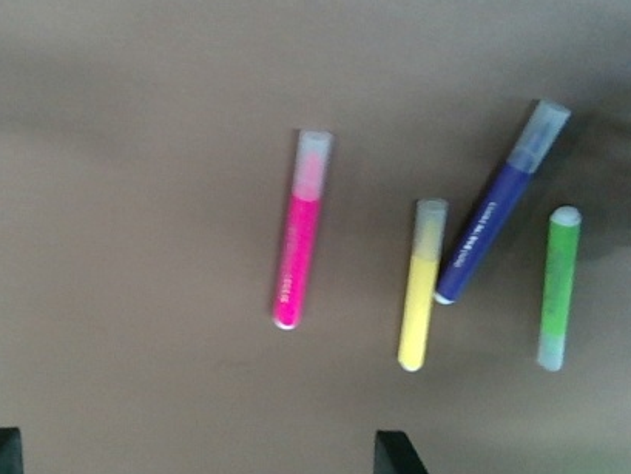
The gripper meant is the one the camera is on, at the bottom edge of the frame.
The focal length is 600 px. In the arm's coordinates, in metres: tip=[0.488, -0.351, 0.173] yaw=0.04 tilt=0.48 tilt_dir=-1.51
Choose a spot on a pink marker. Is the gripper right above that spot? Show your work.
Pink marker: pixel (315, 142)
Where the gripper would land: (210, 170)
Offset right in the image ≈ 0.055 m
Offset up in the image ≈ 0.017 m
Image right, in the arm's axes = (cos(yaw), sin(yaw)) = (cos(0.04), sin(0.04)) = (0.999, 0.040)
Image up, in the arm's axes = (-sin(yaw), cos(yaw)) = (-0.040, 0.999)
Move = offset right × image right + offset up × image up = 0.055 × (0.999, 0.040) + 0.017 × (-0.040, 0.999) = (0.054, 0.019) m
Goal = tip + move = (0.488, -0.351) + (0.054, 0.019) = (0.542, -0.332) m
Distance to move = √(0.054² + 0.019²) = 0.057 m
Lined up (within 0.02 m)? 0.057 ≥ 0.02, so no
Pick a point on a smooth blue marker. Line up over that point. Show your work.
Smooth blue marker: pixel (548, 119)
Where the gripper would land: (210, 170)
Offset right in the image ≈ 0.172 m
Offset up in the image ≈ 0.027 m
Image right, in the arm's axes = (cos(yaw), sin(yaw)) = (cos(0.04), sin(0.04)) = (0.999, 0.040)
Image up, in the arm's axes = (-sin(yaw), cos(yaw)) = (-0.040, 0.999)
Move = offset right × image right + offset up × image up = 0.172 × (0.999, 0.040) + 0.027 × (-0.040, 0.999) = (0.171, 0.034) m
Goal = tip + move = (0.488, -0.351) + (0.171, 0.034) = (0.659, -0.317) m
Distance to move = √(0.171² + 0.034²) = 0.174 m
Lined up to begin with (within 0.02 m)? 0.174 ≥ 0.02, so no
